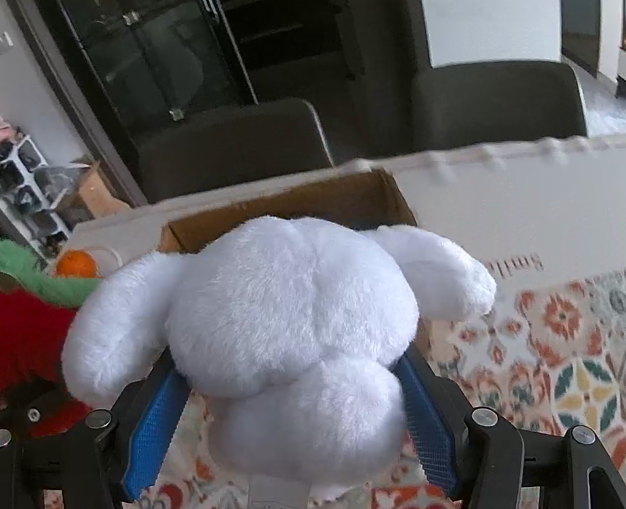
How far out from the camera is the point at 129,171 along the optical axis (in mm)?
1705

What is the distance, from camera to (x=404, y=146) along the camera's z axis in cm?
176.8

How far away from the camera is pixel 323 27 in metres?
2.695

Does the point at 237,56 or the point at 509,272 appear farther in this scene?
the point at 237,56

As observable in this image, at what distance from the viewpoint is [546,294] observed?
36.7cm

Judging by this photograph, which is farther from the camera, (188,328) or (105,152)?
(105,152)

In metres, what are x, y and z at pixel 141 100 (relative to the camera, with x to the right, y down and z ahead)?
(-0.780, -0.713, 1.443)

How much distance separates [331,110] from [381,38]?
909 mm

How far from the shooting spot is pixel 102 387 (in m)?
0.088

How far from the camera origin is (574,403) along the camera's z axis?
0.910 ft

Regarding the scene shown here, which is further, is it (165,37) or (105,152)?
(105,152)

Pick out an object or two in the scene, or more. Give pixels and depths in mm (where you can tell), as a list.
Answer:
- open cardboard box (284, 209)
- red plush (5, 352): 96 mm
- white plush animal (284, 316): 92 mm

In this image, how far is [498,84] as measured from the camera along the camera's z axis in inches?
21.99

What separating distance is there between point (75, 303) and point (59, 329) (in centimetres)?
1.3

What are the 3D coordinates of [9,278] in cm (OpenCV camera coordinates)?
(-11.8, 1.0, 10.6)

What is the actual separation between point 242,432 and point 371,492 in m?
0.269

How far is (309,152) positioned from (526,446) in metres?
0.591

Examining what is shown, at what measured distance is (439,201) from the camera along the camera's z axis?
507 mm
